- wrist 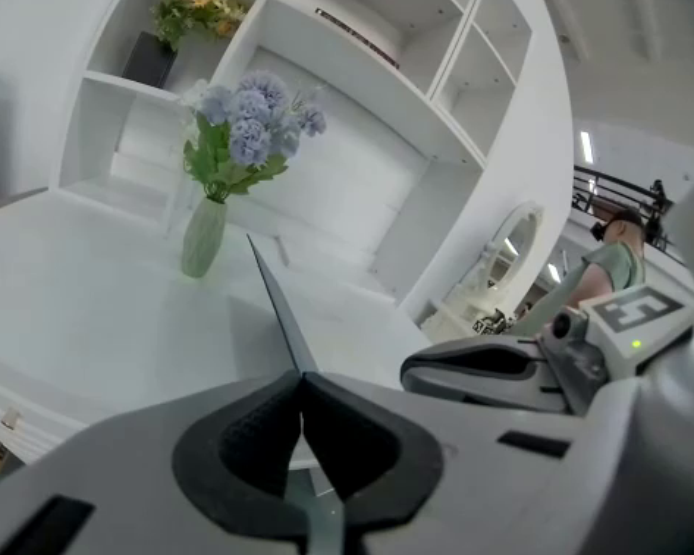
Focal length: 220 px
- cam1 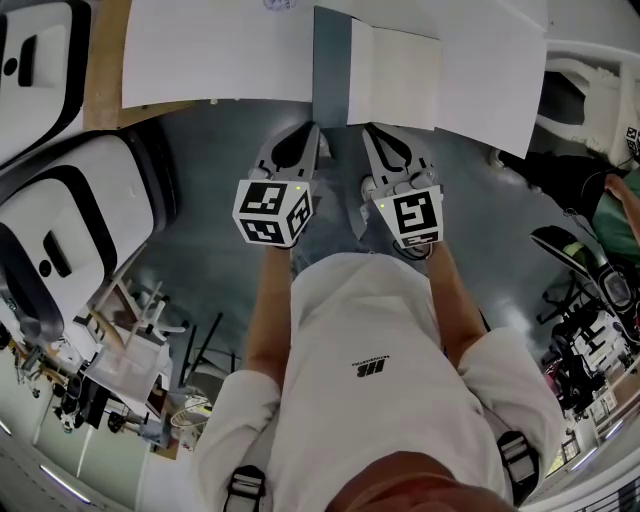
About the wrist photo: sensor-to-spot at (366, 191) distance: 76.0cm.
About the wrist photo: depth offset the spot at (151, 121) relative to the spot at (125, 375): 24.0cm.
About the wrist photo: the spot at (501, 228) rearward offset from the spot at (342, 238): 40.2cm.
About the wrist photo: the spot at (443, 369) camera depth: 14.2cm.
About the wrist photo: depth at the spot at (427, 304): 126.0cm.
